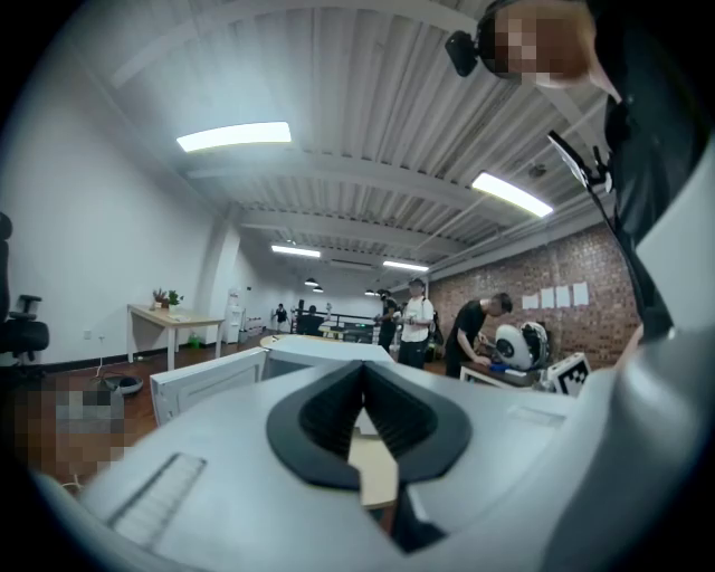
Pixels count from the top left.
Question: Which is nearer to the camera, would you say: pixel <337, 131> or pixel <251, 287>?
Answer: pixel <337, 131>

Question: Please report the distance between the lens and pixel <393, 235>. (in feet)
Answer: 10.5 feet

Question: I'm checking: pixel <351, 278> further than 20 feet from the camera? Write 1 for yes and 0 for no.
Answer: 0

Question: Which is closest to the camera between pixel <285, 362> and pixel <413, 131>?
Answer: pixel <285, 362>

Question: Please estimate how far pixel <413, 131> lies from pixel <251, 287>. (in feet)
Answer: 15.3 feet

